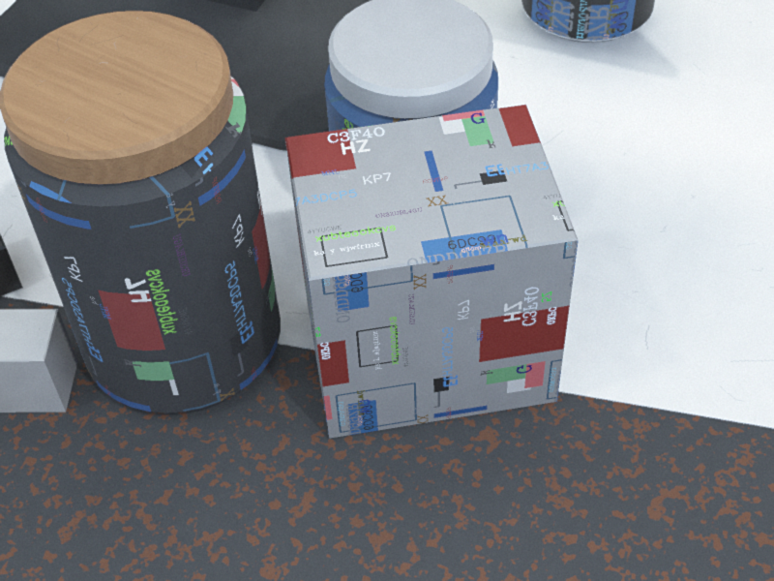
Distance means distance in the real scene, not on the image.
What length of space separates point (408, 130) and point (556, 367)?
0.111 metres

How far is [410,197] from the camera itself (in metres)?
0.426

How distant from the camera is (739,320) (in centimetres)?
50.9

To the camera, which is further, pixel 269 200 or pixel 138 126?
pixel 269 200

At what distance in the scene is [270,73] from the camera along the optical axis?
2.021ft

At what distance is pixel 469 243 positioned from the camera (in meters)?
0.409

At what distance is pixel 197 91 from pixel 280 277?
0.503 ft

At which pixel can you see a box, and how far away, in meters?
[432,267], 0.408 meters

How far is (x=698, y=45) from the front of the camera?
0.634 m

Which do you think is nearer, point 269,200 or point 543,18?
point 269,200

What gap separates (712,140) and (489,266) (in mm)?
224

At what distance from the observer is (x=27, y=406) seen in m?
0.487

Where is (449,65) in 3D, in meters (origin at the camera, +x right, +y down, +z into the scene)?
(0.025, -0.089, 0.459)

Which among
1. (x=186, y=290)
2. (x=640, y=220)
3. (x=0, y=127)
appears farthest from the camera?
(x=0, y=127)

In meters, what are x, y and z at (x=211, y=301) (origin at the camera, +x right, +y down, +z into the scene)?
(-0.066, 0.004, 0.439)

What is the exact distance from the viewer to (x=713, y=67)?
0.622 m

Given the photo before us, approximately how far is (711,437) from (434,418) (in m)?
0.112

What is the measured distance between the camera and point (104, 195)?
0.389m
